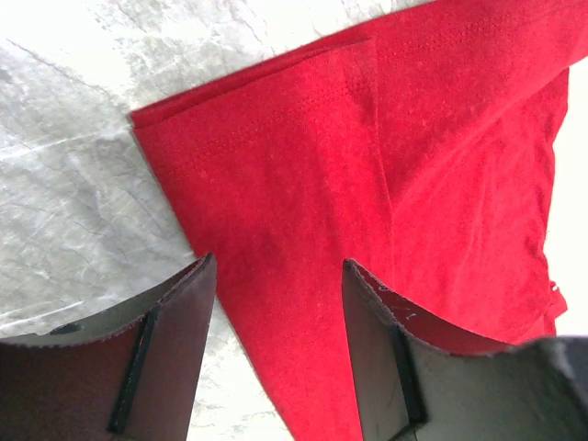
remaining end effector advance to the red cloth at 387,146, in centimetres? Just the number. 9.9
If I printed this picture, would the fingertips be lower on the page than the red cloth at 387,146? yes
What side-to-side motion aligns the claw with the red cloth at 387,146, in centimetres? right: 6.4
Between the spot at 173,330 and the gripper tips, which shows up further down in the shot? the spot at 173,330
